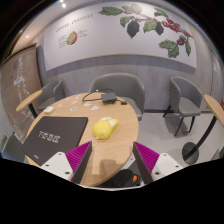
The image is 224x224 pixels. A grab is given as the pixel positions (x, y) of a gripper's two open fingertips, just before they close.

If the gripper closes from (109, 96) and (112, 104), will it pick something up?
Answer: Yes

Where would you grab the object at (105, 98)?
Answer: [[100, 102], [117, 100]]

